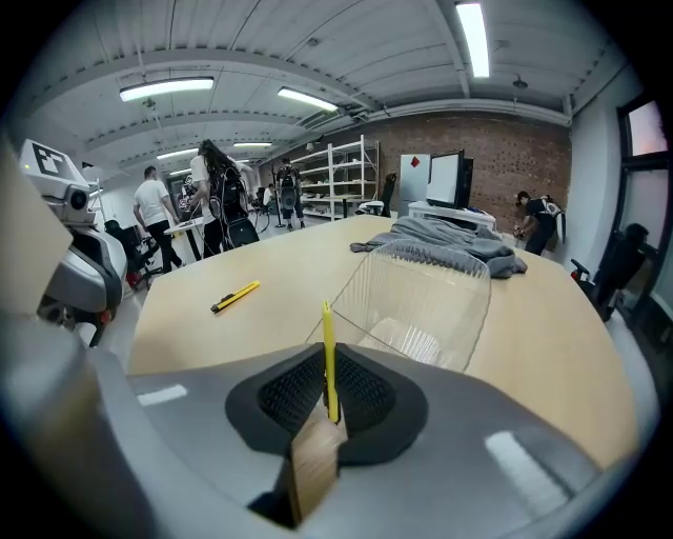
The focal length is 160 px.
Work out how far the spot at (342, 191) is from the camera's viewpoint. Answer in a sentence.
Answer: The picture puts the spot at (342, 191) at a depth of 422.2 centimeters.
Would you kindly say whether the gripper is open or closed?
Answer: The gripper looks closed around a thin yellow object.
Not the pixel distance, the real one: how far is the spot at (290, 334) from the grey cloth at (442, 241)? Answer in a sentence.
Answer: A straight line from the spot at (290, 334) to the grey cloth at (442, 241) would be 46.7 centimeters long.
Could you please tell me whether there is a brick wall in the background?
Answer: Yes, there is.
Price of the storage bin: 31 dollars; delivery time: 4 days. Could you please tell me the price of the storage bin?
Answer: The storage bin costs 31 dollars.
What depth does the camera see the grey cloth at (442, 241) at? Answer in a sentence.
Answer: The depth of the grey cloth at (442, 241) is 41.8 centimeters.
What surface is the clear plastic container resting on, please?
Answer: A light wooden table
